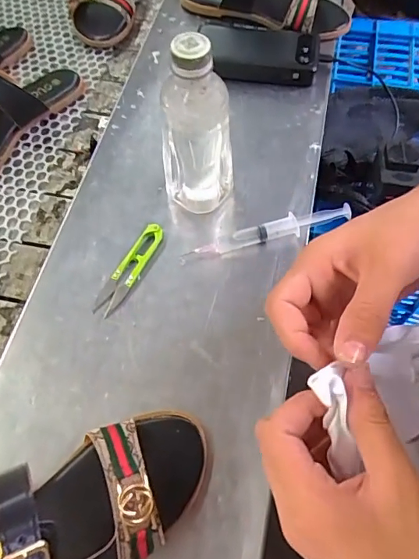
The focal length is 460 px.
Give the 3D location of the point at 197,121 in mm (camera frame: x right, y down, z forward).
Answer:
(-9, -127, 362)

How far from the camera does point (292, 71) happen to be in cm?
53.0

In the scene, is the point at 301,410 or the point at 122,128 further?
the point at 122,128

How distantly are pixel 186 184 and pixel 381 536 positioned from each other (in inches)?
13.05

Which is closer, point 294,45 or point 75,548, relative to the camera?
point 75,548

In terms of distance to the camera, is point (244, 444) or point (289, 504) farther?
point (244, 444)

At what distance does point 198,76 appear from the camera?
33.0 cm

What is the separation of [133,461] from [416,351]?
0.999 feet

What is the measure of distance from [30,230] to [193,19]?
362mm

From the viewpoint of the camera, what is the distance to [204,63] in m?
0.324

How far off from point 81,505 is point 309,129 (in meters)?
0.430

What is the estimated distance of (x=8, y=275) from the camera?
0.472 m

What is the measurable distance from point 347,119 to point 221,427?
0.488 meters

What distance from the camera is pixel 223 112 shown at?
1.206 ft

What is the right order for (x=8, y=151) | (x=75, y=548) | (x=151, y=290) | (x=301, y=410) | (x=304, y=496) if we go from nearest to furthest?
(x=304, y=496) < (x=301, y=410) < (x=75, y=548) < (x=151, y=290) < (x=8, y=151)

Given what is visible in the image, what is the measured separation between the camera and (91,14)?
2.047 feet

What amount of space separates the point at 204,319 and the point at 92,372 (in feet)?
0.350

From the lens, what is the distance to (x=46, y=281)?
431mm

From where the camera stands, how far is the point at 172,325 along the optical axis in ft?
1.367

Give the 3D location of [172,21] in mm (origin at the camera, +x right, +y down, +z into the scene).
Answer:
(-50, -345, 600)

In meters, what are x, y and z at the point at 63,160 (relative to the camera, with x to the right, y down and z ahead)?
(-0.172, -0.141, 0.538)

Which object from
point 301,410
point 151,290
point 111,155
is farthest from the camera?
point 111,155

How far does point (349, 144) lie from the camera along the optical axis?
0.627 metres
